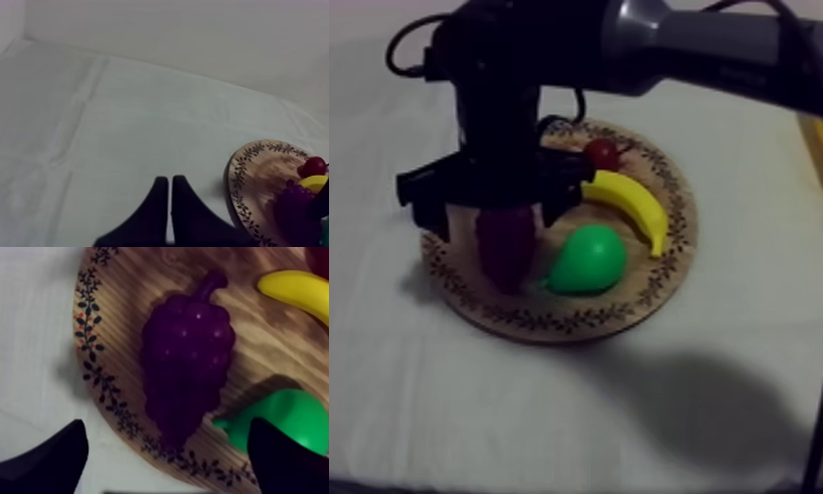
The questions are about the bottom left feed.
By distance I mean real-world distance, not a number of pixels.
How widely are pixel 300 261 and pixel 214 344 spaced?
104mm

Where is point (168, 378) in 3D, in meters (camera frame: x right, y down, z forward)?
(0.002, 0.005, 0.161)

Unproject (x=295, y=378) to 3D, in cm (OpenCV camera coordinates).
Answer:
(10.6, 0.6, 18.8)

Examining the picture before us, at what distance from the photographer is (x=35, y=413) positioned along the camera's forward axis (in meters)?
0.234

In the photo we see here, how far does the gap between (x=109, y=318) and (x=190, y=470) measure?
0.471 ft

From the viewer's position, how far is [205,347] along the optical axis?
153 mm

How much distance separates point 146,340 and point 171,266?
0.065 m

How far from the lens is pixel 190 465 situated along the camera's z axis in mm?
208

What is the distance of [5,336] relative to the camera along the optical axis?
0.723ft

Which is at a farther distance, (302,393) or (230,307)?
(230,307)

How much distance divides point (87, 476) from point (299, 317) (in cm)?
24.9

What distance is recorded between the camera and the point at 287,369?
7.38 inches

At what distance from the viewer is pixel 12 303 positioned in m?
0.211

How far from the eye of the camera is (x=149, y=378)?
0.556 ft

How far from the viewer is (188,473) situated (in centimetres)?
20.9

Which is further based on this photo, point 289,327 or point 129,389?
point 129,389

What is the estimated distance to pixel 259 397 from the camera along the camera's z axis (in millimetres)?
196

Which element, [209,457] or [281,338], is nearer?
[281,338]

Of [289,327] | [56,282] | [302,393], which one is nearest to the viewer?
[302,393]

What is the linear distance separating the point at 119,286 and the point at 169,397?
9.4 centimetres

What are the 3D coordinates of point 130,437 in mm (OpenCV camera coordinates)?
(-28, 56, 209)

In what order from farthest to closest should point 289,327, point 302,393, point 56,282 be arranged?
point 56,282, point 289,327, point 302,393
